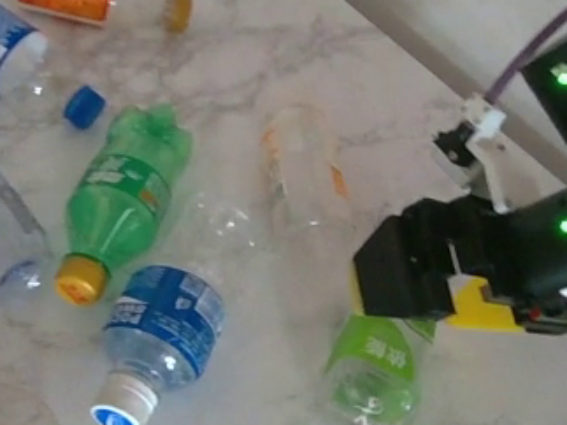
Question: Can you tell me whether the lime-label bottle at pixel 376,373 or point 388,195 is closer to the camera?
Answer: the lime-label bottle at pixel 376,373

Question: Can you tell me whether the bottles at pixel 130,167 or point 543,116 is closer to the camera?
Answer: the bottles at pixel 130,167

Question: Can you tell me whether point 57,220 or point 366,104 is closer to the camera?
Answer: point 57,220

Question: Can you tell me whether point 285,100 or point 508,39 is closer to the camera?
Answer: point 285,100

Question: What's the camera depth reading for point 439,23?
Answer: 0.788 metres

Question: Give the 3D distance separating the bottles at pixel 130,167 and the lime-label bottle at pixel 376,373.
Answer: 0.201 metres

